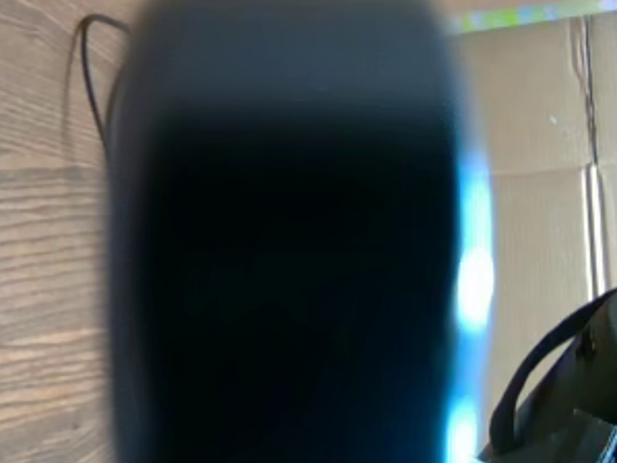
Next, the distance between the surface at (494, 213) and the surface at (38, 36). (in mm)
719 mm
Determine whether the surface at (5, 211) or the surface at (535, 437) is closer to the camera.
the surface at (535, 437)
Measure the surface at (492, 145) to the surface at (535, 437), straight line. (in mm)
833 mm
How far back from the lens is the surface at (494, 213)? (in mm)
999 mm
